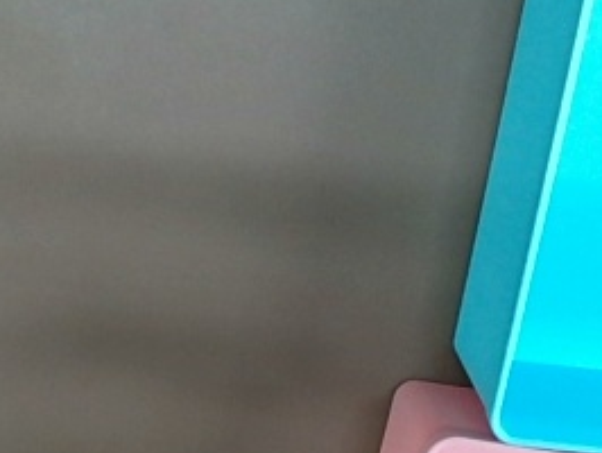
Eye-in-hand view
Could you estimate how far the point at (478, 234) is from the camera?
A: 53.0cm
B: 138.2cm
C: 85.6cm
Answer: A
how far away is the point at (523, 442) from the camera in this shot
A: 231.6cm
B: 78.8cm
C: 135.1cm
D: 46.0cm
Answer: D
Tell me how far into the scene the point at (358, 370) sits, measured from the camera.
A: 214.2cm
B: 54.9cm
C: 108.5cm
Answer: B
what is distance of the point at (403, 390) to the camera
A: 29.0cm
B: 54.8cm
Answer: B
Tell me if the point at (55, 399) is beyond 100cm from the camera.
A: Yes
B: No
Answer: B
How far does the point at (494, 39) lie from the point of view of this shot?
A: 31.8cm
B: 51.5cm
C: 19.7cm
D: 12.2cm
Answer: B
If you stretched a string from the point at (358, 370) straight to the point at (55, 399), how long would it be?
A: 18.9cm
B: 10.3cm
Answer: A
